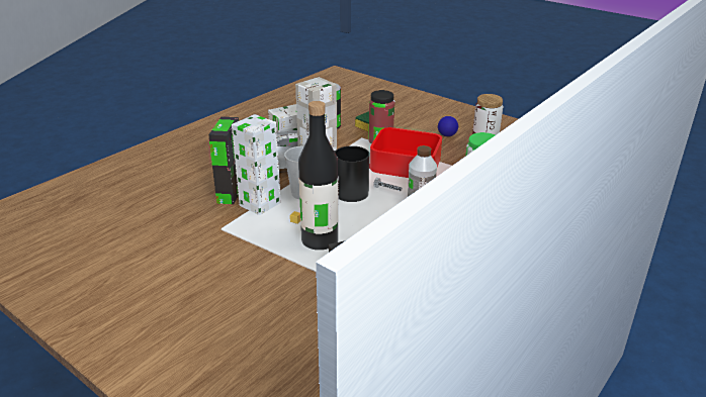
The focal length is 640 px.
the spot at pixel (225, 203) depth from viewpoint: 144 centimeters
the box at (257, 164) → the bottle at (318, 184) length: 19 centimeters
farther one between the bottle at (318, 184) and the mug at (353, 173): The mug
camera proximity the spot at pixel (571, 274) vs the box at (257, 164): The spot at pixel (571, 274)
lens-to-spot at pixel (424, 160) distance: 138 centimeters
the spot at pixel (421, 141) camera distance: 164 centimeters
the spot at pixel (229, 250) range from camera: 129 centimeters
